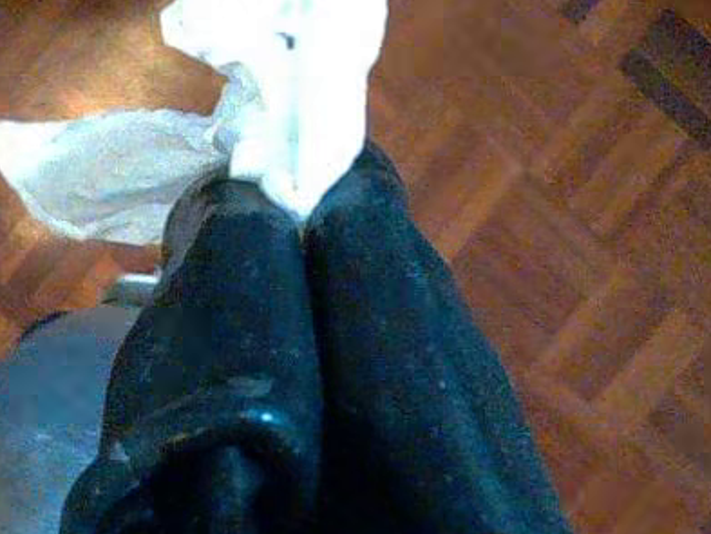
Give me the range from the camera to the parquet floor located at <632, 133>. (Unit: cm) 71.7 centimeters.
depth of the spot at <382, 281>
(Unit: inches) Estimated at 2.4 inches.
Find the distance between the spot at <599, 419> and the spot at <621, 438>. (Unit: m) About 0.032 meters, straight-line.
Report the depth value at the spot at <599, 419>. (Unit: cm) 75.4 centimeters.
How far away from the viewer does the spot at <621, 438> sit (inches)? It's about 29.9 inches away.
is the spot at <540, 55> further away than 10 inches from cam yes
